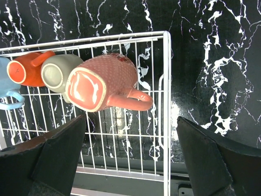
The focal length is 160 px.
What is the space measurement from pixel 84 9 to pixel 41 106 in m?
0.246

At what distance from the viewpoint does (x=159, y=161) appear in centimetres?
35.4

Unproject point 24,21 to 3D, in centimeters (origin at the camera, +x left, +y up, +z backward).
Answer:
(23.5, 17.1, -34.4)

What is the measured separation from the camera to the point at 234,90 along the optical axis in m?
0.283

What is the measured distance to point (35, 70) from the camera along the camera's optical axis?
26.5cm

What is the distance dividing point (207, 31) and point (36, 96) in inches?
15.66

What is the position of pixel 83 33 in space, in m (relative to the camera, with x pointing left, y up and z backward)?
(0.098, 0.133, -0.321)

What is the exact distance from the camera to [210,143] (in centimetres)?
8.4

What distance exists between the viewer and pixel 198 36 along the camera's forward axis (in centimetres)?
27.4

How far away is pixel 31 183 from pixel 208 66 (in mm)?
295

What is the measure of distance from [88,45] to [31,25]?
17.5cm

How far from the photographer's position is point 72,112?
0.375 meters

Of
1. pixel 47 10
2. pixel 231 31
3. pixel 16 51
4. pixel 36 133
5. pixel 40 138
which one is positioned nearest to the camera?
pixel 40 138

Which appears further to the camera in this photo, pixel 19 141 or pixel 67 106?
pixel 19 141

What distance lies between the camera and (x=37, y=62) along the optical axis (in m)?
0.265

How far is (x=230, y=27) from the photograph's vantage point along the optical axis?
0.853ft

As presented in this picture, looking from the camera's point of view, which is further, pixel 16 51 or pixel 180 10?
pixel 16 51

